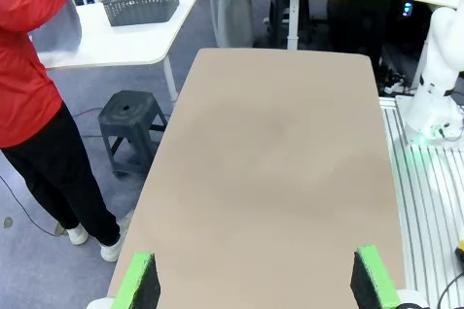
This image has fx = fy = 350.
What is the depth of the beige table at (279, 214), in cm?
79.1
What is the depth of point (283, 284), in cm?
65.6
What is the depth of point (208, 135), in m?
0.917
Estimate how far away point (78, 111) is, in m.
2.383
